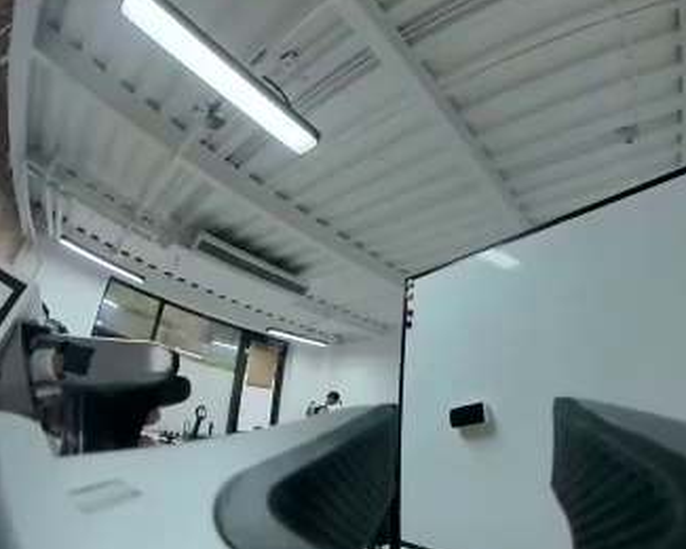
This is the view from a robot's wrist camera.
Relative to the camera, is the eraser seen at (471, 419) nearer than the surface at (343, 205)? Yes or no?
yes
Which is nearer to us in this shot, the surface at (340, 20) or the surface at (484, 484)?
the surface at (484, 484)
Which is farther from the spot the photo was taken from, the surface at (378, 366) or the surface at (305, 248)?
the surface at (378, 366)
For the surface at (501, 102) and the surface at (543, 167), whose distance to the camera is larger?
the surface at (543, 167)
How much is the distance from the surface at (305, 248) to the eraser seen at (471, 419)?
10.5 feet
